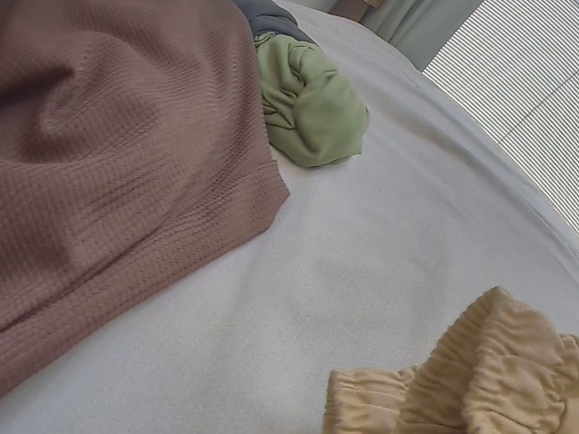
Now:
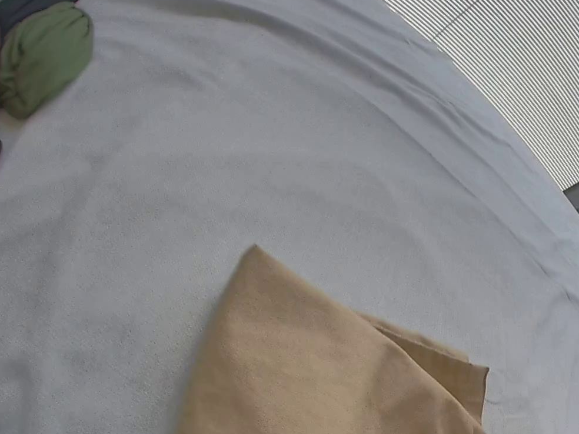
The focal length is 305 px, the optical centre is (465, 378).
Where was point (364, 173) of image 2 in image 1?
[571, 324]
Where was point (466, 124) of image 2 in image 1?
out of view
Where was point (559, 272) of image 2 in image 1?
out of view
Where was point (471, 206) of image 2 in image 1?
out of view
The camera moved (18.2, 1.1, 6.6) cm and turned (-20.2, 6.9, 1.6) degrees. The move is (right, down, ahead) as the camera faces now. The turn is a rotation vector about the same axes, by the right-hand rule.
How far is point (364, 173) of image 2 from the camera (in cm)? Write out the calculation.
Same point in image 1: (571, 324)
Lens distortion: too large to triangulate
Estimated depth ≈ 25.6 cm
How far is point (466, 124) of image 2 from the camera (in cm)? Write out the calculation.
Same point in image 1: out of view, so can't triangulate
Estimated depth ≈ 49.8 cm
